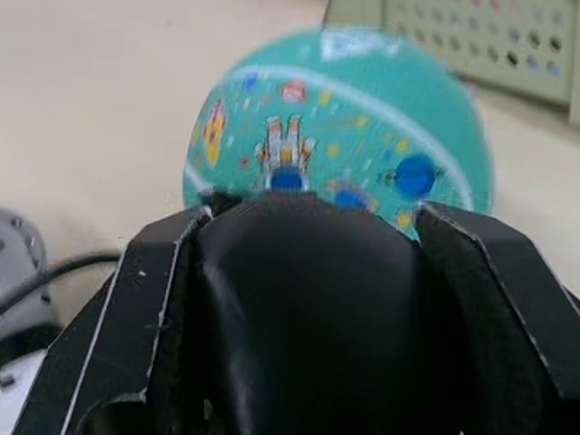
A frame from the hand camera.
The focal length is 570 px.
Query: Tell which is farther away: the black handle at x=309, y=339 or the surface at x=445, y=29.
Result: The surface at x=445, y=29.
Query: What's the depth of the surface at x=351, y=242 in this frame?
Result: About 79 mm.
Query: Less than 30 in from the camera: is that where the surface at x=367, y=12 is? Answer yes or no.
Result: Yes.
